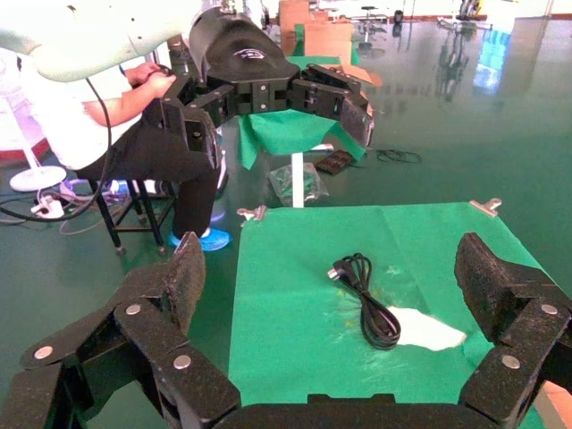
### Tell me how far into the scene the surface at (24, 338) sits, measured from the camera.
149 centimeters

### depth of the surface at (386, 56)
415 centimeters

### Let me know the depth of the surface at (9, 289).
171 centimeters

